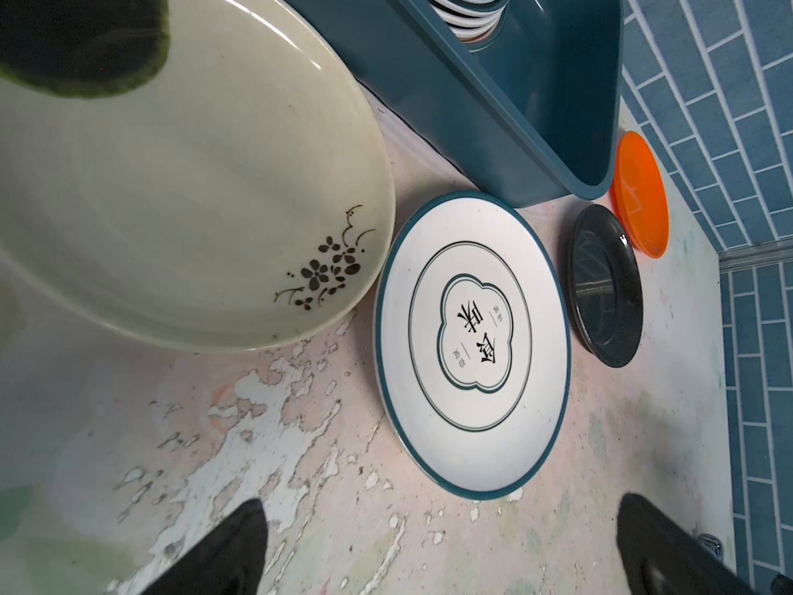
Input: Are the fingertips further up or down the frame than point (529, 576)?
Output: Up.
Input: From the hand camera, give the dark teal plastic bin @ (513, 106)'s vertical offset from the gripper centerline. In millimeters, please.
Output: Up 90 mm.
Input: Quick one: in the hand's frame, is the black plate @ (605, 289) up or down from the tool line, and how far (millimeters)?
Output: Down 67 mm.
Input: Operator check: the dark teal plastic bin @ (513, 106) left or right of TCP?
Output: Right.
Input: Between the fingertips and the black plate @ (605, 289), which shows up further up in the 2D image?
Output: The black plate @ (605, 289).
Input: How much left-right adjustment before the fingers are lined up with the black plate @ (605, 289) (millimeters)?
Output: Right 176 mm.
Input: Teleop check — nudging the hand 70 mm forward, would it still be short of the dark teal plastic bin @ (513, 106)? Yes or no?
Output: Yes.
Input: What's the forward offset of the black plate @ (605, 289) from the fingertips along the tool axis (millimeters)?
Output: 276 mm.
